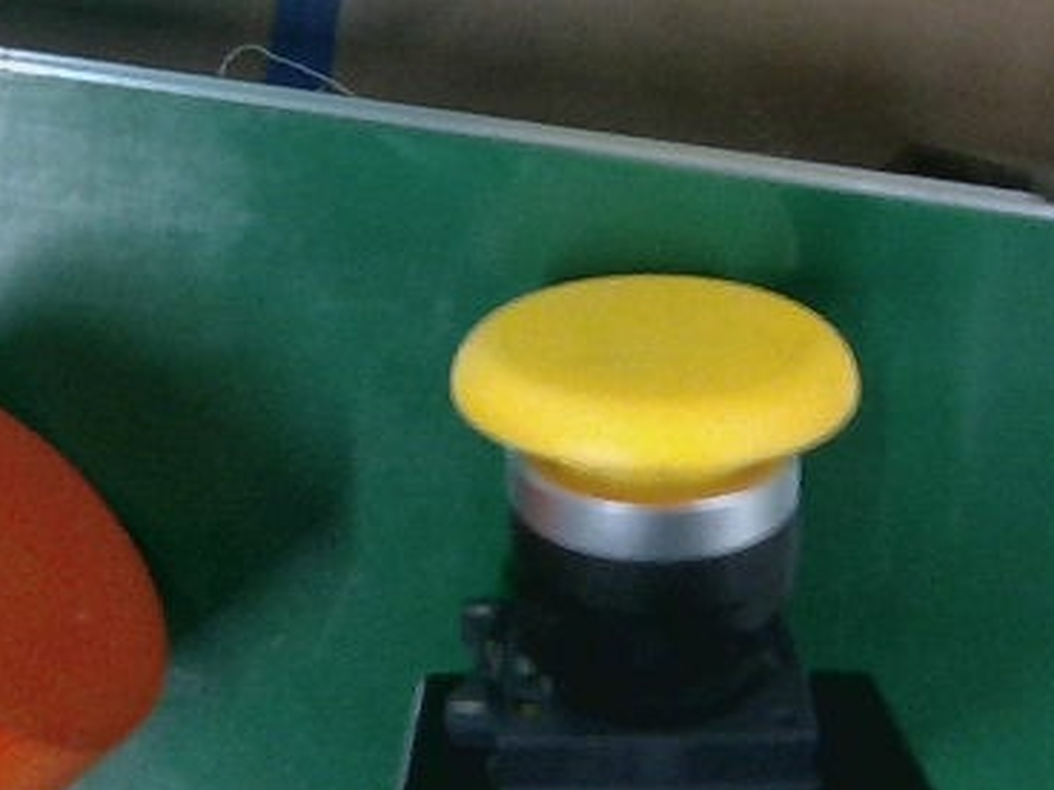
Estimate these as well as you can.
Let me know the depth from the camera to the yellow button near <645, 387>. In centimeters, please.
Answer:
13 cm
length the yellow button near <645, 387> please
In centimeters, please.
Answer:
4 cm
